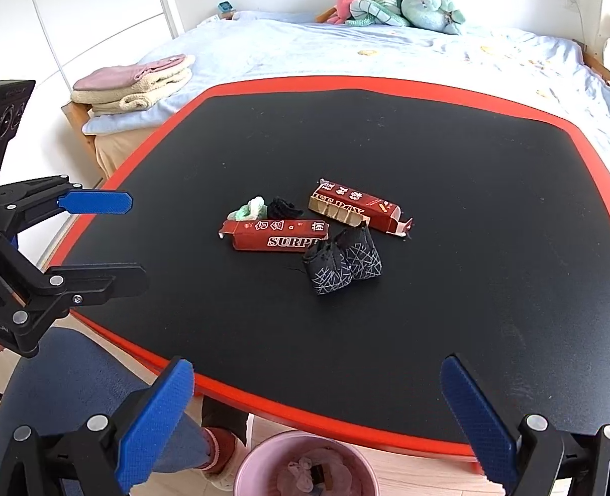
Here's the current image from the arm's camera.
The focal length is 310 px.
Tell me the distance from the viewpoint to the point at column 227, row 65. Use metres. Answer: 0.847
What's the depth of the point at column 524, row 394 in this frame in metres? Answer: 0.150
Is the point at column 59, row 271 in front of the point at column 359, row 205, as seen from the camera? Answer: Yes.
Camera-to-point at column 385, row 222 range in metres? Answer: 0.250
